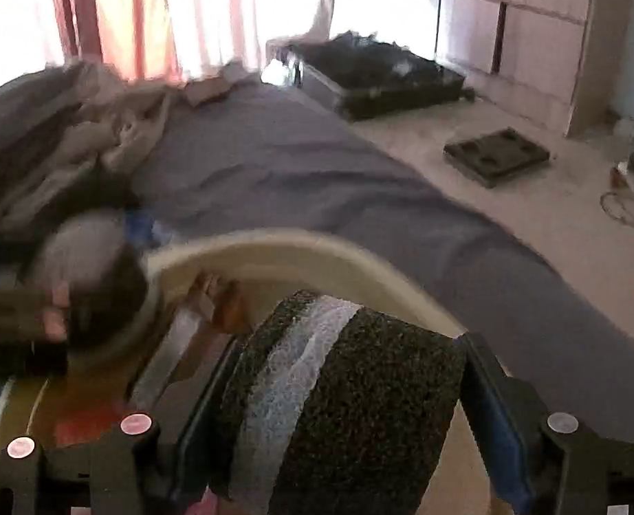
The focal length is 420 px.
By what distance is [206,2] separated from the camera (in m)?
1.496

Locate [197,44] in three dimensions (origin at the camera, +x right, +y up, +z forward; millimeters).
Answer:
(-525, 894, 1603)

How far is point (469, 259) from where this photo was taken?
0.916 feet

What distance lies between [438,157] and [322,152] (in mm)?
967

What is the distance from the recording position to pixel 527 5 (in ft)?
4.007

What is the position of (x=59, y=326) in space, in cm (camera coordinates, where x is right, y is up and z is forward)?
(-10.4, -2.9, 14.8)

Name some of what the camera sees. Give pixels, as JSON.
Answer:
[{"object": "pale band", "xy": [291, 403]}]

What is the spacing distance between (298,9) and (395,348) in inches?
78.98

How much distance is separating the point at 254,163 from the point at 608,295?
0.867 meters

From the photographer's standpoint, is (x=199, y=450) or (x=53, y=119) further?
(x=53, y=119)

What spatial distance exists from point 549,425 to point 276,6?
6.498 ft

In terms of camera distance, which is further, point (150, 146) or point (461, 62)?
point (461, 62)

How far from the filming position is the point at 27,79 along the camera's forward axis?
0.379 metres

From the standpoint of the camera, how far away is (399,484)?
7.7 cm

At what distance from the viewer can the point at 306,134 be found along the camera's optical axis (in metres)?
0.414

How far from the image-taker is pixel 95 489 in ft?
0.190

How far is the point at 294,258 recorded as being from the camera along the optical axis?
0.249 m

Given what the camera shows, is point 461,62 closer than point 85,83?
No
